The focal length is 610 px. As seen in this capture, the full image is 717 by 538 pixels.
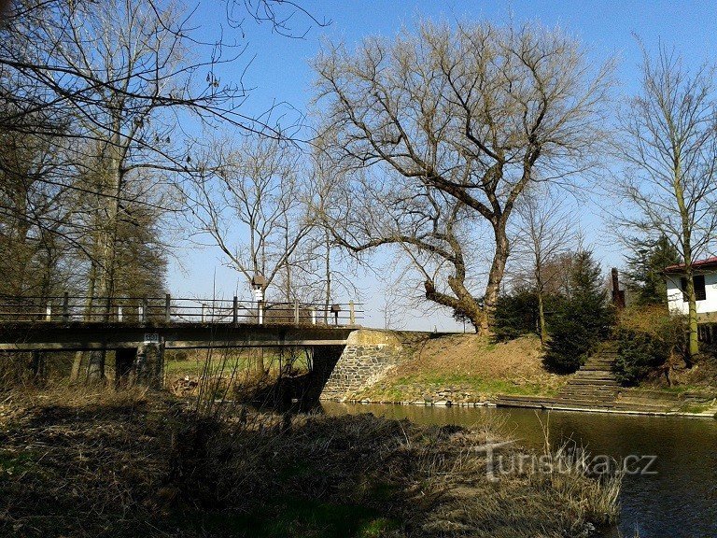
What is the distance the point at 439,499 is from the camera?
23.3 ft

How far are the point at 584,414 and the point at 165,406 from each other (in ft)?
45.0

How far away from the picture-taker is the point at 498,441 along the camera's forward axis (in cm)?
988

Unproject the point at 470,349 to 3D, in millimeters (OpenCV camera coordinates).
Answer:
(5172, 3713, 27875)

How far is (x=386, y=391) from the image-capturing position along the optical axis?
2695 centimetres

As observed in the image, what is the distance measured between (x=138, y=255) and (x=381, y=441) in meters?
17.1

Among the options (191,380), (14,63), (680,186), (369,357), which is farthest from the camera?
(369,357)

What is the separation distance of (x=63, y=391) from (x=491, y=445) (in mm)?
6786

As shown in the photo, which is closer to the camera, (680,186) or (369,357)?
(680,186)

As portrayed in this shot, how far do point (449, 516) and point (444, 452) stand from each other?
2.25 m

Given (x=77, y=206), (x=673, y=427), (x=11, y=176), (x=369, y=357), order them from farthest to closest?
(x=369, y=357)
(x=673, y=427)
(x=77, y=206)
(x=11, y=176)

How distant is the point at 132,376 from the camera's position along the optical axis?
12344 millimetres

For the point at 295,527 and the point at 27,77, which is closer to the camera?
the point at 27,77

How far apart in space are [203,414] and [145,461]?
91cm

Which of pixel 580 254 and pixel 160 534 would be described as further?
pixel 580 254

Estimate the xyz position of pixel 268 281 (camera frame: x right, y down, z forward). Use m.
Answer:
(-4.86, 0.68, 32.72)

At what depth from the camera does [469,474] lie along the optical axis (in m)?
8.14

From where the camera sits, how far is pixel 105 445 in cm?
690

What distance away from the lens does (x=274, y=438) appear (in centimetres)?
784

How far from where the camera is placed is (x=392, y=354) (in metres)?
29.5

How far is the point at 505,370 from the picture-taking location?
2511cm

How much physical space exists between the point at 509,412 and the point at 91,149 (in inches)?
623

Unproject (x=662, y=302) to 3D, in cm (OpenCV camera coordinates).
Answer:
(1318, 144, 2630)
